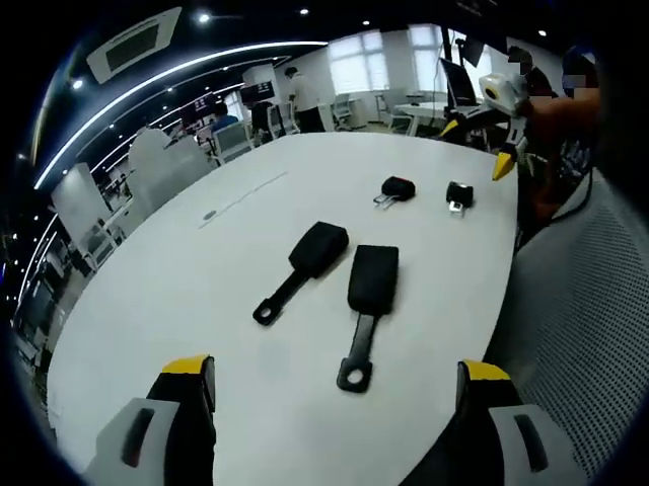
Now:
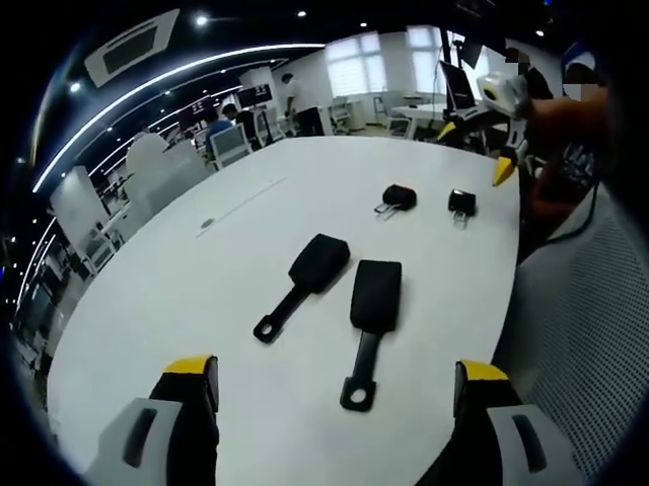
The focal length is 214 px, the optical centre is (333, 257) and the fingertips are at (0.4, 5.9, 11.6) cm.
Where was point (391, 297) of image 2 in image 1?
[388, 281]
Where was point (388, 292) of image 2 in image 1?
[385, 275]
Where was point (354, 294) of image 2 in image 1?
[351, 277]
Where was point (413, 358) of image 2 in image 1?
[409, 342]
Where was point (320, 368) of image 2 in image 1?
[318, 349]
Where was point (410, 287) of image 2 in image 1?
[407, 270]
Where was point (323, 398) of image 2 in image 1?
[320, 380]
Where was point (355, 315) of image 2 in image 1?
[352, 298]
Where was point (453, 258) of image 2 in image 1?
[450, 246]
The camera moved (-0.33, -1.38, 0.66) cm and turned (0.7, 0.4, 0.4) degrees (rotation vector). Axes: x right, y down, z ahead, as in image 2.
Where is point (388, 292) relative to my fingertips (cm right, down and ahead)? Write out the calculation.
Same point in image 1: (385, 275)
Lens distortion: small
Corrected for the turn = (385, 275) rotated by (-0.7, -0.4, -0.4) degrees = (384, 277)
Shift in y = 277 - 292 = -15 px
Pixels from centre = 277 - 257 = 20 px
Depth = (focal length * move down - pixels from centre * move ahead) / shift = (214 * (-1.38) - 20 * 0.66) / (-15) = (-295.32 - 13.2) / (-15) = -308.52 / (-15) = 20.6 cm
Right of the camera ≈ 5.5 cm
Down from the camera ≈ 3.5 cm
From the fingertips = (right, down, depth) - fingertips = (5.5, 3.5, 20.6) - (0.4, 5.9, 11.6) = (5.1, -2.4, 9.0) cm
Would closing now pinch that exact spot? no
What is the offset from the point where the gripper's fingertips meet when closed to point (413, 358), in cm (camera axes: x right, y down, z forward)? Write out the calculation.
Same point in image 1: (409, 342)
Lens distortion: too large to triangulate
Depth by eye ≈ 17.1 cm
Right of the camera ≈ 7.3 cm
Down from the camera ≈ 9.3 cm
From the fingertips = (right, down, depth) - fingertips = (7.3, 9.3, 17.1) - (0.4, 5.9, 11.6) = (6.9, 3.4, 5.5) cm
Would closing now pinch that exact spot? no
